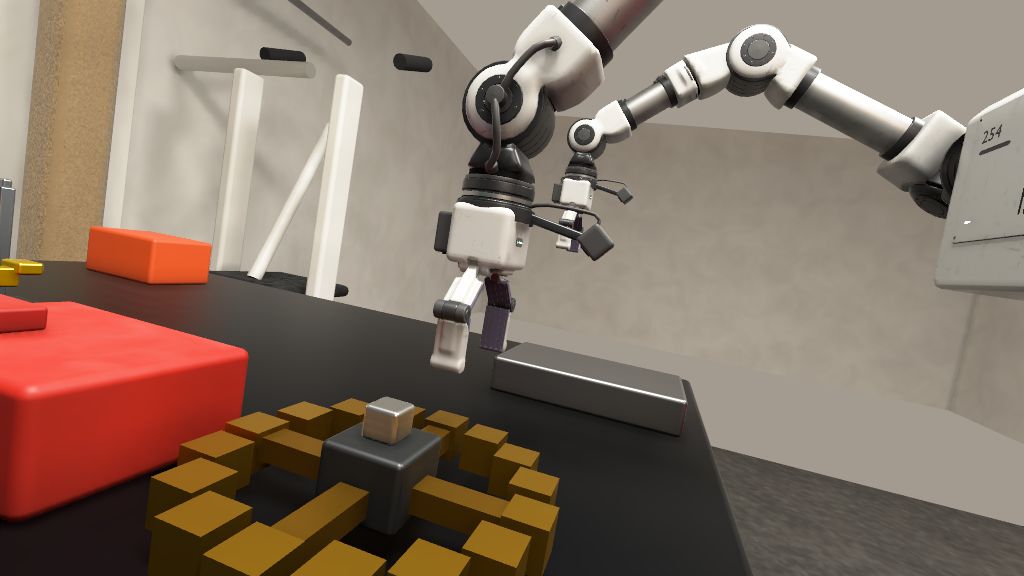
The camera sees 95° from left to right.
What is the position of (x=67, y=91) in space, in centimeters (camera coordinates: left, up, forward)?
(157.0, 69.4, 167.3)

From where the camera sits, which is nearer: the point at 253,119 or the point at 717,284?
the point at 253,119

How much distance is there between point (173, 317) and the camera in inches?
30.39

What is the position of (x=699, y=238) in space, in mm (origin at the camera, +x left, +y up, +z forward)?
(-2556, 675, 6459)

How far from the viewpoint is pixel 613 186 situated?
22.236 ft

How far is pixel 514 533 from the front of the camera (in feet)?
0.821

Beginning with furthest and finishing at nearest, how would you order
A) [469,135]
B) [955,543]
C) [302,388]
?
1. [469,135]
2. [955,543]
3. [302,388]

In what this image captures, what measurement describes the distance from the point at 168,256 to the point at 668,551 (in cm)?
112.7

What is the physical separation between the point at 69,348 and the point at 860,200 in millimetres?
7354

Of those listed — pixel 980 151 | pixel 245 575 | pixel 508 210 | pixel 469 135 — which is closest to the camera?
pixel 245 575

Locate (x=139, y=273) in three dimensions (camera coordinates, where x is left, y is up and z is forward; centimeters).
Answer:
(79.1, 3.1, 100.6)

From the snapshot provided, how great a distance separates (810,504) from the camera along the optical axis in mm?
2347

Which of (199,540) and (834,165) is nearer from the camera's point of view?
(199,540)

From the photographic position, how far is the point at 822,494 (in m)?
2.497

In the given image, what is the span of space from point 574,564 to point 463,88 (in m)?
5.785

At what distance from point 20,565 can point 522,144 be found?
392 mm

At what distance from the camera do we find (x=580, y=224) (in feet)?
3.192

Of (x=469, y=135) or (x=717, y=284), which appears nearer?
(x=469, y=135)

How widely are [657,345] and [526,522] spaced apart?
22.085 feet

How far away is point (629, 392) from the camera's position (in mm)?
609

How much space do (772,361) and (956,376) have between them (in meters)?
1.971

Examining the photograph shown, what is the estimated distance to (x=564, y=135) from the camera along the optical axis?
6.968 m

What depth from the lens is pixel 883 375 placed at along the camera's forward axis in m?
5.873
